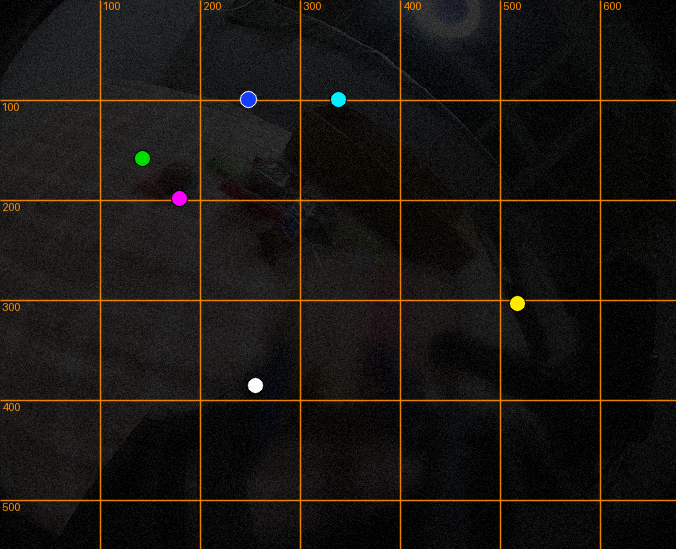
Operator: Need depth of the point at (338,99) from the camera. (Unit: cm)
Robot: Around 63.1 cm.
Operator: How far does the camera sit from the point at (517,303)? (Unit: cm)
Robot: Around 134.5 cm.
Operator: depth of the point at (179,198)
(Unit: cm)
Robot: Around 16.3 cm.
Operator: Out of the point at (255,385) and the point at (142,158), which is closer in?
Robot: The point at (255,385).
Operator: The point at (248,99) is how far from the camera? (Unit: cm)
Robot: Around 59.0 cm.
